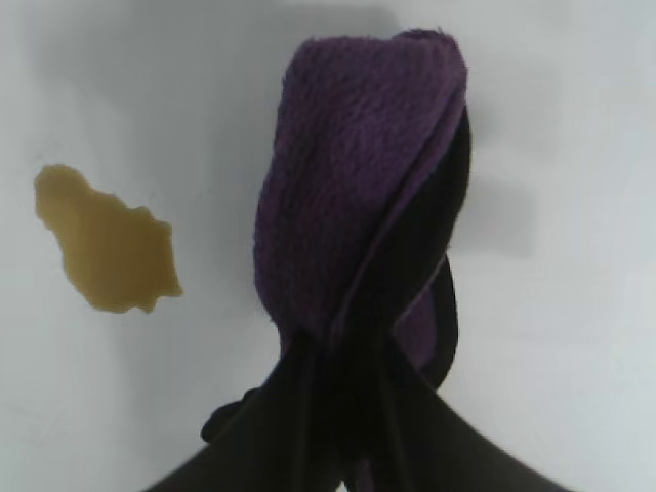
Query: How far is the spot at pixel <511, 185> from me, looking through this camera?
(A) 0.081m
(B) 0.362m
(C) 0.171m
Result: C
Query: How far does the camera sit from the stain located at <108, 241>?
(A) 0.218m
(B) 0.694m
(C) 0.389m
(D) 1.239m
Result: A
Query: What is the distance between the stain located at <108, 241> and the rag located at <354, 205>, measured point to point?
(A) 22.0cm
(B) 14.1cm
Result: B
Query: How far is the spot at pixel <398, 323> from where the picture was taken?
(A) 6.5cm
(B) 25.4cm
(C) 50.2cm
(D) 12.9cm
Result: D
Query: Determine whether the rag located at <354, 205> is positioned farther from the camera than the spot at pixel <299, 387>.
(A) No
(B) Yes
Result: B
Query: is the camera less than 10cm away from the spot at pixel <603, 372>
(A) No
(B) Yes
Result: A
